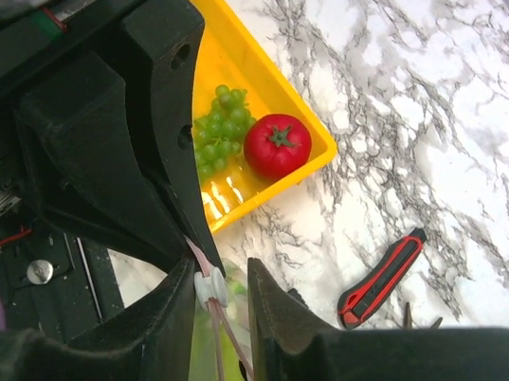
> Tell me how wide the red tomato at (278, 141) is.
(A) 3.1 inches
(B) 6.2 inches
A
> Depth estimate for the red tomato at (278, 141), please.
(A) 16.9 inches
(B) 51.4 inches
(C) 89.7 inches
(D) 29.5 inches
A
